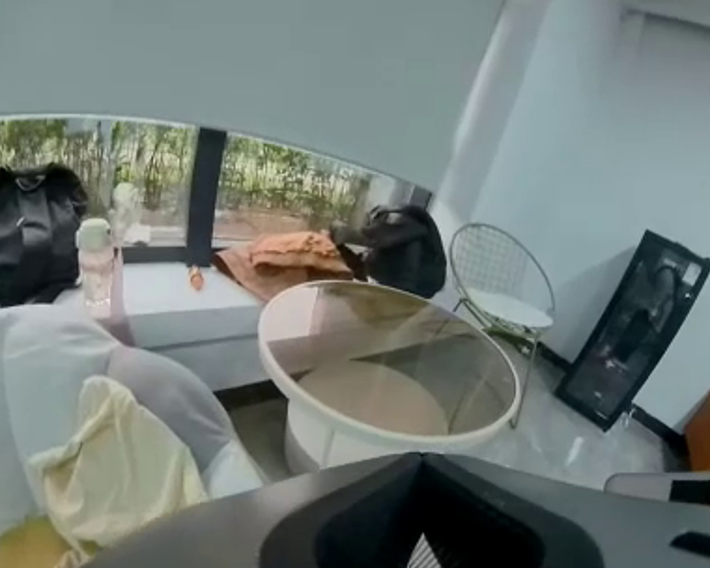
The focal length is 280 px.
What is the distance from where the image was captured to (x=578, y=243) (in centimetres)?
148.6

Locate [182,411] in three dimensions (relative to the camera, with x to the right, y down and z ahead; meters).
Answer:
(-0.276, 0.187, 0.392)

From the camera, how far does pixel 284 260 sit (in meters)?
0.823

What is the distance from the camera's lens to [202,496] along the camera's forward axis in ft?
1.018

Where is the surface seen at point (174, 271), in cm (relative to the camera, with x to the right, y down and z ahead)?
(-53.0, -4.5, 79.5)

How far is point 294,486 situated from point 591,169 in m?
2.162

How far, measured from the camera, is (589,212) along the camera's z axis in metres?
1.419

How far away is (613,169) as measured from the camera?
1.279 meters

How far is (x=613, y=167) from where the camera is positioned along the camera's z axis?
1.277m

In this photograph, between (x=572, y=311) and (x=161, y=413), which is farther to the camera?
(x=572, y=311)

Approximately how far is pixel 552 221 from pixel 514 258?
0.794 meters

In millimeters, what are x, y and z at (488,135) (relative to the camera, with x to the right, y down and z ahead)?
(515, -626, 1017)

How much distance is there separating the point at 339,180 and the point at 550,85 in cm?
107.4

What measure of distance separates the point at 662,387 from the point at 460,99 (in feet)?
6.551

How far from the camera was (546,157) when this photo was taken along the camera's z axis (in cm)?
124.6

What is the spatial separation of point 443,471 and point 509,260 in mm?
1289

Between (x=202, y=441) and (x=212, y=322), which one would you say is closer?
(x=202, y=441)

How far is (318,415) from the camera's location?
384 millimetres

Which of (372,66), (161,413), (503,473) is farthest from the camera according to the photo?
(372,66)

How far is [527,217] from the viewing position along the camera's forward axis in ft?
4.670

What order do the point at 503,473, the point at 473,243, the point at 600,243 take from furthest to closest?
1. the point at 600,243
2. the point at 473,243
3. the point at 503,473

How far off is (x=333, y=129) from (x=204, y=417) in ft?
2.710

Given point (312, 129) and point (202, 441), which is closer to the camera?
point (202, 441)
